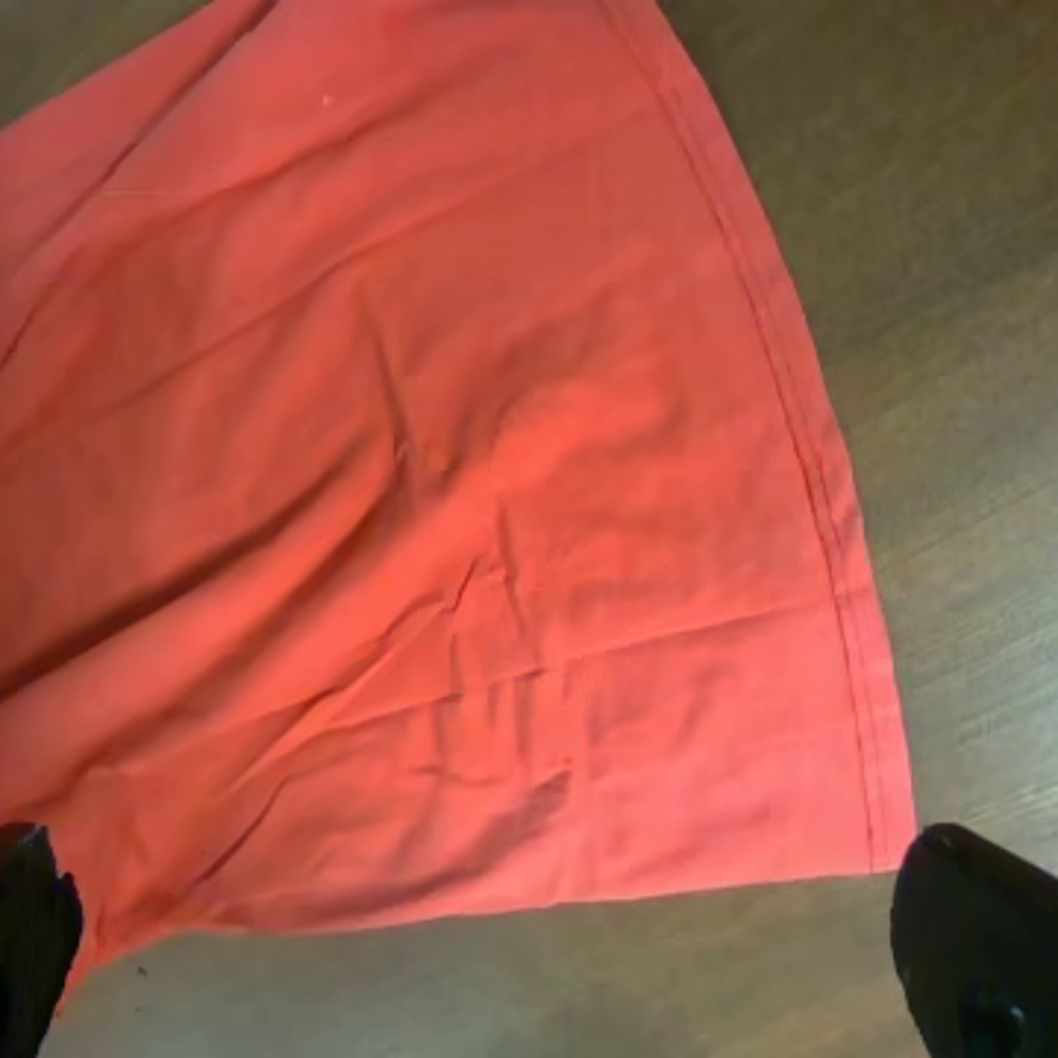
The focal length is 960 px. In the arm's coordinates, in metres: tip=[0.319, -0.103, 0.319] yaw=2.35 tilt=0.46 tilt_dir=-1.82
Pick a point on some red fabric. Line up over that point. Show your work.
Red fabric: at (257, 486)
Where the gripper would land: (671, 579)
Error right in the picture ≈ -0.195 m
Error up in the picture ≈ 0.040 m
Picture right, in the arm's axes = (cos(yaw), sin(yaw)) = (cos(2.35), sin(2.35)) = (-0.703, 0.711)
Picture up, in the arm's axes = (-sin(yaw), cos(yaw)) = (-0.711, -0.703)
Move = error right × picture right + error up × picture up = -0.195 × (-0.703, 0.711) + 0.040 × (-0.711, -0.703) = (0.109, -0.167) m
New position = tip + move = (0.319, -0.103) + (0.109, -0.167) = (0.428, -0.270) m
Distance to move = √(0.109² + (-0.167)²) = 0.199 m
Lined up before moving (within 0.02 m)? 0.199 ≥ 0.02, so no
